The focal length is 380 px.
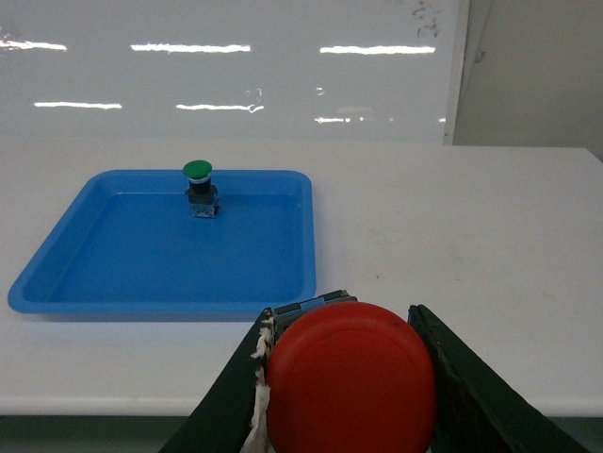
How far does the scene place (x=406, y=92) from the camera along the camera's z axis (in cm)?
69.3

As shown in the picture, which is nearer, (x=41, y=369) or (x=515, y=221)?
(x=41, y=369)

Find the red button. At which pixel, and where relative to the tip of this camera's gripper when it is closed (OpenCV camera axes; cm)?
(350,377), offset (-0.1, 0.5, -2.4)

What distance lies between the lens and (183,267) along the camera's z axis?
17.89 inches

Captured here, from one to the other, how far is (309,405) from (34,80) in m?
0.832

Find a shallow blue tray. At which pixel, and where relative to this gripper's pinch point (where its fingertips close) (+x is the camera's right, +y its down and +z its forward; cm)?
(292, 283), offset (-2.9, 2.9, 34.0)

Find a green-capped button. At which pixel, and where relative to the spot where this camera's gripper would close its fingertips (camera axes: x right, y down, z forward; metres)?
(196, 179), offset (-0.151, -0.097, 0.379)

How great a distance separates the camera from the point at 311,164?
643 mm

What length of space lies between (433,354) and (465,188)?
580 millimetres

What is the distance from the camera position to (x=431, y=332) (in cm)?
8.4

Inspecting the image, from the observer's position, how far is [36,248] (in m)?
0.476

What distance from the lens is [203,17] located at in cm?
63.3

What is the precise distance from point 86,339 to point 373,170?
0.469 metres

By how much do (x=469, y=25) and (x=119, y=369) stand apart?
73.9 centimetres

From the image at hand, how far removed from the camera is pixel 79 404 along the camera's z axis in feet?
1.126

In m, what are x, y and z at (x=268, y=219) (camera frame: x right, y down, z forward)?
(-0.056, -0.026, 0.524)

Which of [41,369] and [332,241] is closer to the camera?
[41,369]

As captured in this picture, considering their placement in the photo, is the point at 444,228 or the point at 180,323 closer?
the point at 180,323

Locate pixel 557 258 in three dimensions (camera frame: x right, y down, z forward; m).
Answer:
(0.325, 0.025, 0.500)

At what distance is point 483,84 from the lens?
0.735 meters
